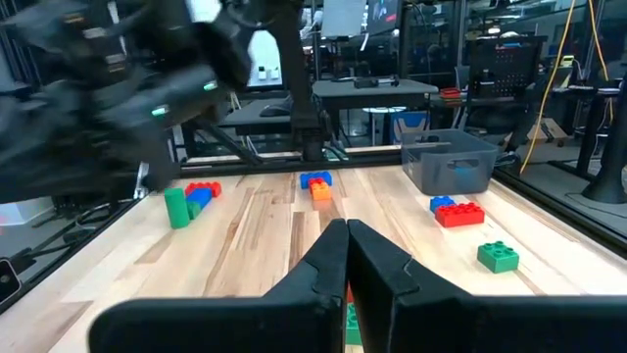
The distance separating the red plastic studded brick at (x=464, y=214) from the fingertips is 42.3 centimeters.
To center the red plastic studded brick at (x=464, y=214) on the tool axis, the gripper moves 20.6 centimeters right and 16.3 centimeters down.
